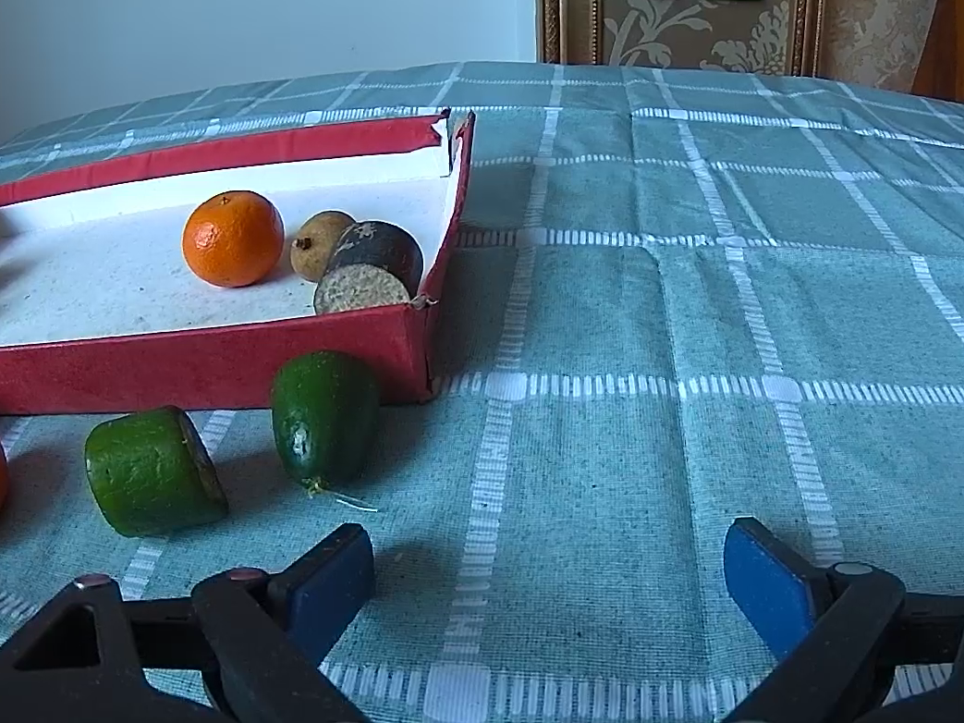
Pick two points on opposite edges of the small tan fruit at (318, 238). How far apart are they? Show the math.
True span: about 2.9 cm
Edge pixels: (296, 274), (335, 211)
Span in pixels = sqrt((335 - 296)^2 + (274 - 211)^2) = 74 px
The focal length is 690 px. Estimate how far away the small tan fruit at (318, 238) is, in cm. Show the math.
Distance = focal length * true span / span in pixels = 690 * 2.9 / 74 = 27.0 cm
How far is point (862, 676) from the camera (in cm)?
6.7
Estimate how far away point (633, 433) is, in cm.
20.0
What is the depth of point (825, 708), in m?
0.059
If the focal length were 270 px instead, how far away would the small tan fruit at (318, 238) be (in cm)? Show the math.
Distance = focal length * true span / span in pixels = 270 * 2.9 / 74 = 10.6 cm
